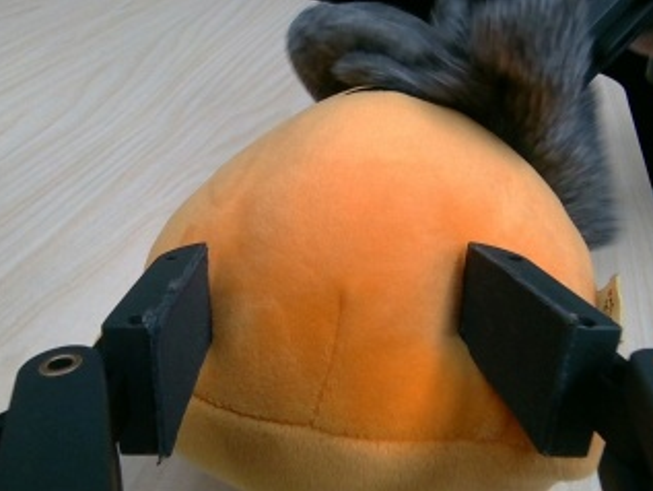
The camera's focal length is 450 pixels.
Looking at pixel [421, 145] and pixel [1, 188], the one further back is pixel [1, 188].
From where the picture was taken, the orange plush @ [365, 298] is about 3 in away.
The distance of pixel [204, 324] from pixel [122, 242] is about 5 in.
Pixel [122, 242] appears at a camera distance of 8 in.
